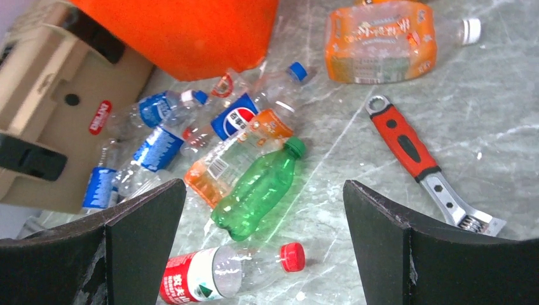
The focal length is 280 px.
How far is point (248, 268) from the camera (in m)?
0.366
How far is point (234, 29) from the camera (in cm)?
44.8
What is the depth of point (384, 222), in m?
0.093
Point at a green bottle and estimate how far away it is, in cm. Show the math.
Position in the image: (262, 185)
Endpoints: (226, 228), (300, 140)
Apparent span = sqrt((300 - 226)**2 + (228 - 140)**2) = 115 px
Physical span ~ 15.4 cm
Distance from the camera = focal length * physical span / apparent span = 280 * 15.4 / 115 = 37.5 cm
